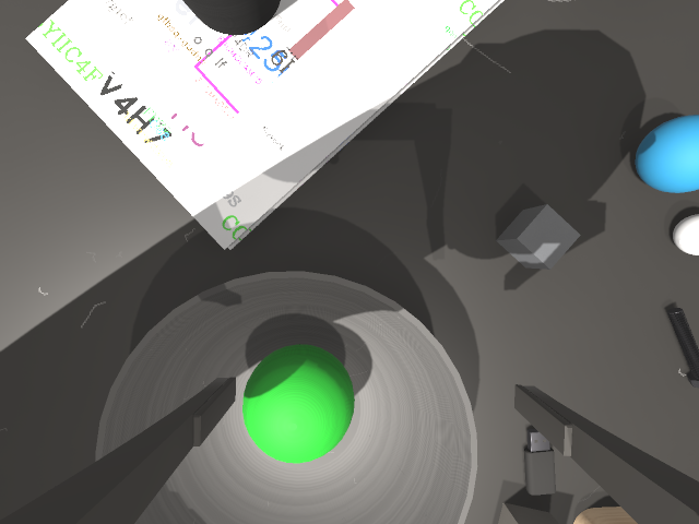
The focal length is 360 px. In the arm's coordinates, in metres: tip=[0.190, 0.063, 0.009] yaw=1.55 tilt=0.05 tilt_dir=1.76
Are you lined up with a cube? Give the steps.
Cube: at (537, 237)
Spot straight below the gripper: (360, 343)
Gap right in the image: about 0.097 m
Gap up in the image: about 0.063 m
Image right, in the arm's axes = (cos(yaw), sin(yaw)) = (cos(1.55), sin(1.55)) = (0.021, 1.000)
Image up, in the arm's axes = (-sin(yaw), cos(yaw)) = (-1.000, 0.021)
Move = gap right * image right + gap up * image up = 0.097 * (0.021, 1.000) + 0.063 * (-1.000, 0.021) = (-0.061, 0.098) m
New position = tip + move = (0.190, 0.063) + (-0.061, 0.098) = (0.129, 0.161) m
Distance to move = sqrt((-0.061)^2 + 0.098^2) = 0.115 m
Lined up (within 0.02 m)? 0.115 >= 0.02, so no
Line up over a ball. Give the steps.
Ball: at (298, 403)
Spot straight below the gripper: (360, 343)
Gap right in the image: about -0.030 m
Gap up in the image: about -0.016 m
Image right, in the arm's axes = (cos(yaw), sin(yaw)) = (cos(1.55), sin(1.55)) = (0.021, 1.000)
Image up, in the arm's axes = (-sin(yaw), cos(yaw)) = (-1.000, 0.021)
Move = gap right * image right + gap up * image up = -0.030 * (0.021, 1.000) + (-0.016) * (-1.000, 0.021) = (0.015, -0.030) m
New position = tip + move = (0.190, 0.063) + (0.015, -0.030) = (0.205, 0.033) m
Distance to move = sqrt(0.015^2 + (-0.030)^2) = 0.034 m
Lined up to begin with (within 0.02 m)? 0.034 >= 0.02, so no
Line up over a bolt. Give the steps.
Bolt: at (686, 343)
Spot straight below the gripper: (360, 343)
Gap right in the image: about 0.203 m
Gap up in the image: about 0.002 m
Image right, in the arm's axes = (cos(yaw), sin(yaw)) = (cos(1.55), sin(1.55)) = (0.021, 1.000)
Image up, in the arm's axes = (-sin(yaw), cos(yaw)) = (-1.000, 0.021)
Move = gap right * image right + gap up * image up = 0.203 * (0.021, 1.000) + 0.002 * (-1.000, 0.021) = (0.002, 0.203) m
New position = tip + move = (0.190, 0.063) + (0.002, 0.203) = (0.192, 0.266) m
Distance to move = sqrt(0.002^2 + 0.203^2) = 0.203 m
Lined up to begin with (within 0.02 m)? 0.203 >= 0.02, so no
